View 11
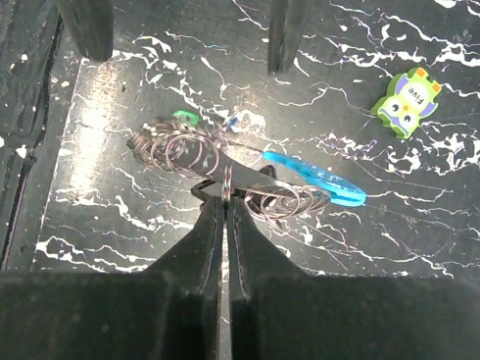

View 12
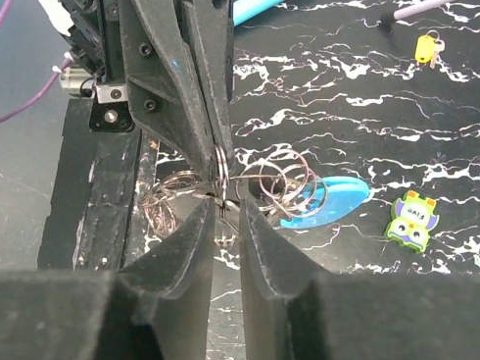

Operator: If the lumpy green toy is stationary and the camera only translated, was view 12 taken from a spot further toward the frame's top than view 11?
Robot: yes
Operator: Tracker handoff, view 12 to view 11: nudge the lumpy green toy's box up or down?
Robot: up
